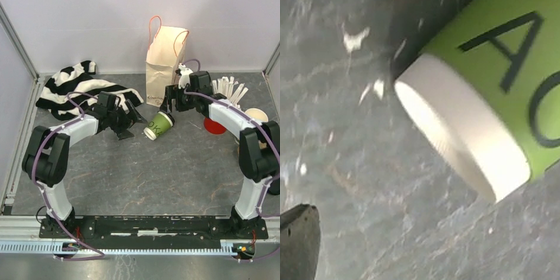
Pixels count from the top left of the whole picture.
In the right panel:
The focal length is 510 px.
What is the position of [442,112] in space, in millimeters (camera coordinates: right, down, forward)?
(8, -9, 169)

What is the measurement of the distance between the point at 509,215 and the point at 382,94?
0.536ft

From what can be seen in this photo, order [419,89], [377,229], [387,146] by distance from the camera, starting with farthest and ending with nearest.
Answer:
[377,229], [387,146], [419,89]

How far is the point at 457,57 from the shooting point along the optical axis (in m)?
0.171

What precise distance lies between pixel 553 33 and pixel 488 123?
37mm

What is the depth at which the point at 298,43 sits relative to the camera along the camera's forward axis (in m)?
0.171

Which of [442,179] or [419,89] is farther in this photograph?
[442,179]

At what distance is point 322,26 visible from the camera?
0.174 meters

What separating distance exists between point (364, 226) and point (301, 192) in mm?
46

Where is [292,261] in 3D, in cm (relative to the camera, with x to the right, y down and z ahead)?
(-3.0, 2.9, 12.7)

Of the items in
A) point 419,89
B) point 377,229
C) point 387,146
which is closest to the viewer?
point 419,89

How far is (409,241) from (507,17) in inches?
5.53

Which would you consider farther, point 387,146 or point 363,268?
point 363,268

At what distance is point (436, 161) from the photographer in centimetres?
25.4

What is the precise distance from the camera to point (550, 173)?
1.161 feet

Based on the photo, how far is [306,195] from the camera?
0.671 feet

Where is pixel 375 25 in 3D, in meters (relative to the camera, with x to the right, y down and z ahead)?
(-0.016, -0.042, 0.189)

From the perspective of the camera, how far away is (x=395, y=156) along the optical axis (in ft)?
0.757

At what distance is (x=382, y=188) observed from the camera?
0.770 ft

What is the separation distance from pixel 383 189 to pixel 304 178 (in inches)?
1.79

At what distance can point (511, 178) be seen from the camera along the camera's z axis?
0.569ft
